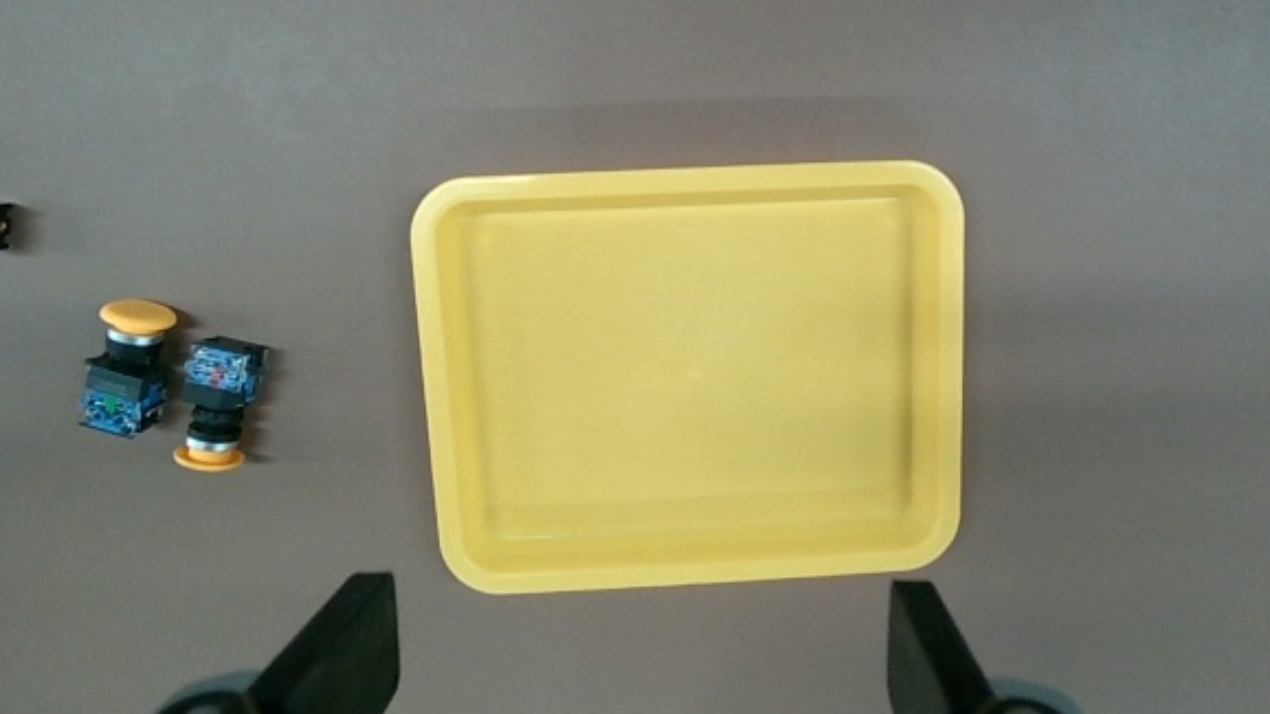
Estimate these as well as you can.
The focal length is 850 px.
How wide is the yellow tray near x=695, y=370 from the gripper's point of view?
The estimated width of the yellow tray near x=695, y=370 is 334 millimetres.
